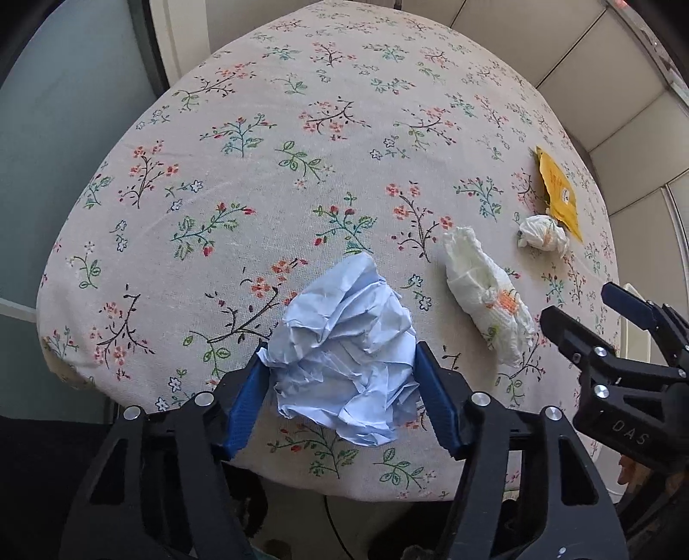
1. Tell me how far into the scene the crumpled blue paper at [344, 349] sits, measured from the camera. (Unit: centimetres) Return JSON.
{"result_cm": 10.1}
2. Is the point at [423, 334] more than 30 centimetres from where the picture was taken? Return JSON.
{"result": false}
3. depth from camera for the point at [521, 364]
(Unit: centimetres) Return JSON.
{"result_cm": 16.3}
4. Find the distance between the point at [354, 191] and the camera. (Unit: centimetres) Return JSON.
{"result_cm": 16.9}
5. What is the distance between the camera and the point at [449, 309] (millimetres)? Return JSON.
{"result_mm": 162}
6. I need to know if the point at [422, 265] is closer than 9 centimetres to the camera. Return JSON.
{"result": false}
